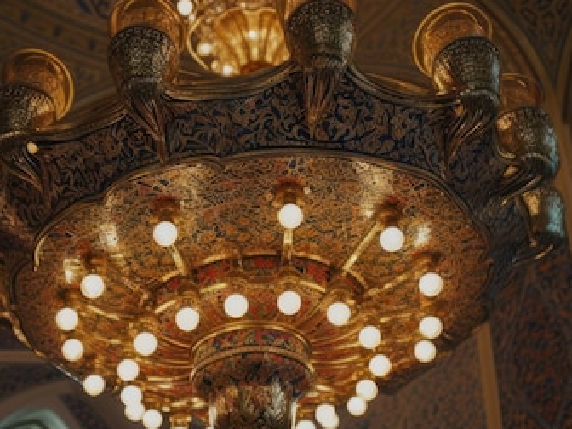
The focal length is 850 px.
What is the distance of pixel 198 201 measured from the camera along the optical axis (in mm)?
2688

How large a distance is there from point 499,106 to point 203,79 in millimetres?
875

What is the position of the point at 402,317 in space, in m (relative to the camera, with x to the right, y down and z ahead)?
(0.42, 0.37, 3.08)

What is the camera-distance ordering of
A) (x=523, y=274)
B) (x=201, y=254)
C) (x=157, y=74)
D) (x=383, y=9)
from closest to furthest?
(x=157, y=74) < (x=201, y=254) < (x=523, y=274) < (x=383, y=9)

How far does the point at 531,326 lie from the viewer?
179 inches

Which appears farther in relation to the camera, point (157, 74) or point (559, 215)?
point (559, 215)

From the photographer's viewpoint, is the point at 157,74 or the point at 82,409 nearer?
the point at 157,74

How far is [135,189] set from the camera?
2.63 metres

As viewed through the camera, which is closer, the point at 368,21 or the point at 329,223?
the point at 329,223

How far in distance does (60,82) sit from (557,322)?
287 centimetres

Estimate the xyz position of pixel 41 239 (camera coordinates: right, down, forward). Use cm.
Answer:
(-80, 8, 273)

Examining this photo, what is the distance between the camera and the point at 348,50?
2380mm

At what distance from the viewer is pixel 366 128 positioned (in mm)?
2516

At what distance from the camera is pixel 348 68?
242 cm

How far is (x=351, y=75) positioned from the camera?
244 cm

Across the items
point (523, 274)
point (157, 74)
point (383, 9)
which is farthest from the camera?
point (383, 9)

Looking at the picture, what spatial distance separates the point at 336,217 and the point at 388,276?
0.37 metres

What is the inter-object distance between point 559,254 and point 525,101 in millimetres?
1822

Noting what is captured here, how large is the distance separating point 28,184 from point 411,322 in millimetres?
1442

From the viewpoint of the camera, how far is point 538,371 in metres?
4.38

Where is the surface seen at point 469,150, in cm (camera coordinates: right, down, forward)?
(56, -19, 264)

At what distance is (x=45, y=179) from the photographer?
2588 millimetres

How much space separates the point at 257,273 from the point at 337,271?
0.28 metres
